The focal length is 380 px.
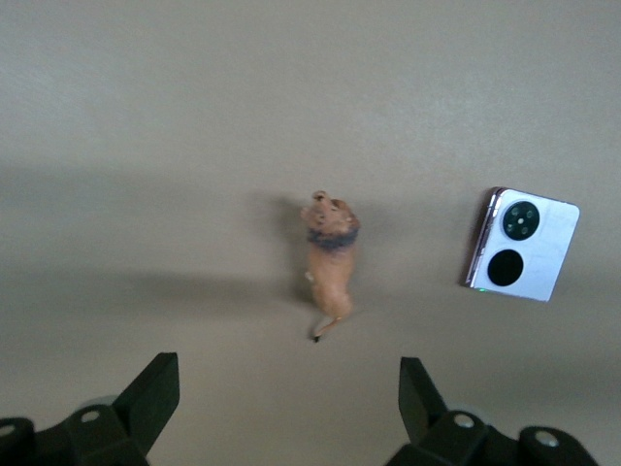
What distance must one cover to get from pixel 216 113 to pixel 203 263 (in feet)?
0.37

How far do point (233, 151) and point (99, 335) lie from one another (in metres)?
0.18

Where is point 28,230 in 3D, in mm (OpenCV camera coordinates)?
(-209, -5, 273)

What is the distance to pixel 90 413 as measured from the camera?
0.10 meters

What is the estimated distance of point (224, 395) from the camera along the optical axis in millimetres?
318

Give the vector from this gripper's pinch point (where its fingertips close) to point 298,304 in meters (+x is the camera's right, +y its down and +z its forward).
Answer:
(-0.002, -0.007, 0.144)

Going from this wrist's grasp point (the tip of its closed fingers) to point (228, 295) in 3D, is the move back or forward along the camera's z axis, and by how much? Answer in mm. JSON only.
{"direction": "forward", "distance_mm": 136}

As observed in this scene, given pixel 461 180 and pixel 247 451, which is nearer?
pixel 461 180

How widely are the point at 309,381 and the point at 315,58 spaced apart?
0.26 metres

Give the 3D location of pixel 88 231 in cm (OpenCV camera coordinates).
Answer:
(-16.7, -0.4, 27.8)

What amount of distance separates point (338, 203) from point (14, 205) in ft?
0.76

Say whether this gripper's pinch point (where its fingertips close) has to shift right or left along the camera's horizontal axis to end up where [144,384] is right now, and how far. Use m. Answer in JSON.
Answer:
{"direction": "left", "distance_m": 0.046}

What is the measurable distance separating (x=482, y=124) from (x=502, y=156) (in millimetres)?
31

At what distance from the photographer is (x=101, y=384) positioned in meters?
0.30

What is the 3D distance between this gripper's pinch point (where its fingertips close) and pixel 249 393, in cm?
17.7

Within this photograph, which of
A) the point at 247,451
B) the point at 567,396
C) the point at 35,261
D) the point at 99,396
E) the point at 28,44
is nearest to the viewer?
the point at 28,44

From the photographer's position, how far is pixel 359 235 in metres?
0.30

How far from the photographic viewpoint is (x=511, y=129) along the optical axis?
0.977 ft

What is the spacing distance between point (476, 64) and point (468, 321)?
0.21m

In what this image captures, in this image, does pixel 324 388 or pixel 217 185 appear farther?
pixel 324 388

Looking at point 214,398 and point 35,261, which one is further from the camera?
point 214,398

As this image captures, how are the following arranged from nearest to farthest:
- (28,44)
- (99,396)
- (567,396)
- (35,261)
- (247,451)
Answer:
(28,44) < (35,261) < (99,396) < (247,451) < (567,396)

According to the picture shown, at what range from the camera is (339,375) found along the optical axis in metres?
0.33

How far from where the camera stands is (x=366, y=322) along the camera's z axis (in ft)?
1.04

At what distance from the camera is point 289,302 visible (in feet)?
1.01

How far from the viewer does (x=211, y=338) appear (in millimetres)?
306

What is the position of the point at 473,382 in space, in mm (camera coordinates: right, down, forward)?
(146, 133, 343)
